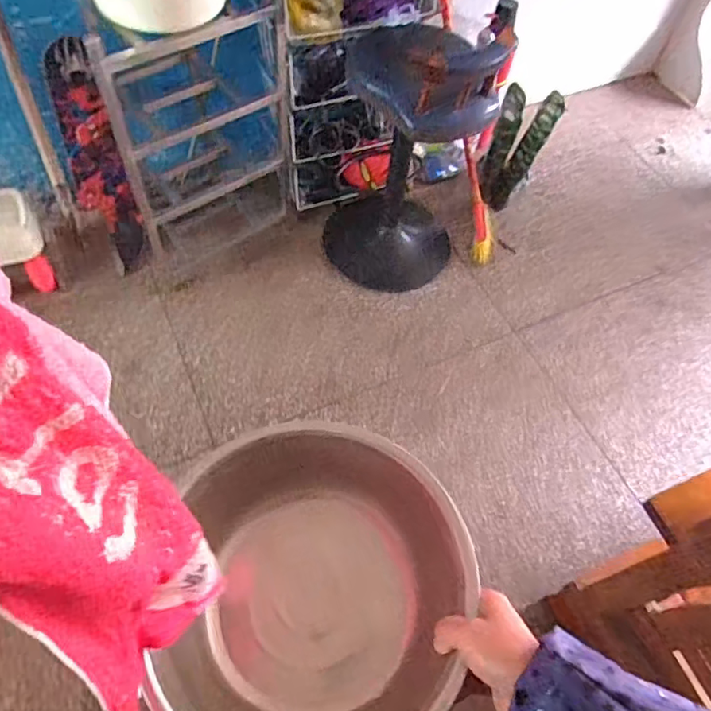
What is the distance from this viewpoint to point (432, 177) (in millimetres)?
1962

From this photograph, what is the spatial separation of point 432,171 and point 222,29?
88.6 cm

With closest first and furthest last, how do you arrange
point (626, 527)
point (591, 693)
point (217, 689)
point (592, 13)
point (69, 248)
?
point (591, 693) → point (217, 689) → point (626, 527) → point (69, 248) → point (592, 13)

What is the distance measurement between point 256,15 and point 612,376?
1276 mm

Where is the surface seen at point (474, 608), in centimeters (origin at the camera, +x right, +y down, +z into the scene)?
(9.2, 19.5, 44.0)

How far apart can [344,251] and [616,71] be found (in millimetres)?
1430

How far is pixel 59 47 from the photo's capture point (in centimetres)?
138.9

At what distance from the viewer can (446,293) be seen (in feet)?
5.56

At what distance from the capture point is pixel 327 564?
1.769 feet

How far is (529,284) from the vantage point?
1.73 metres

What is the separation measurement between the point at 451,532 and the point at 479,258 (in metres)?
1.39

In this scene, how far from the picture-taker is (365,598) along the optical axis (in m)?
0.53

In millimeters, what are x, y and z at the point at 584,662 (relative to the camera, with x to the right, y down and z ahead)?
(146, 195, 363)

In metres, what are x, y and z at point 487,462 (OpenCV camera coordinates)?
(0.326, 0.264, 1.408)

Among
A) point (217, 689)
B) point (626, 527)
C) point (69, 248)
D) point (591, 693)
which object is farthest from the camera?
point (69, 248)

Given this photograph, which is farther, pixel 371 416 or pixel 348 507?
pixel 371 416

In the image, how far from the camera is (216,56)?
60.89 inches

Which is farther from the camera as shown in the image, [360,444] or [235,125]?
[235,125]

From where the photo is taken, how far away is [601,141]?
7.185ft

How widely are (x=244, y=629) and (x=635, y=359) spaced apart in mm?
1417

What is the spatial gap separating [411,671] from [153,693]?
0.710 ft

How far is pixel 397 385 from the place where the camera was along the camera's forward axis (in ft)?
4.96

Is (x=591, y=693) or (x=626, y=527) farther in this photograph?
(x=626, y=527)
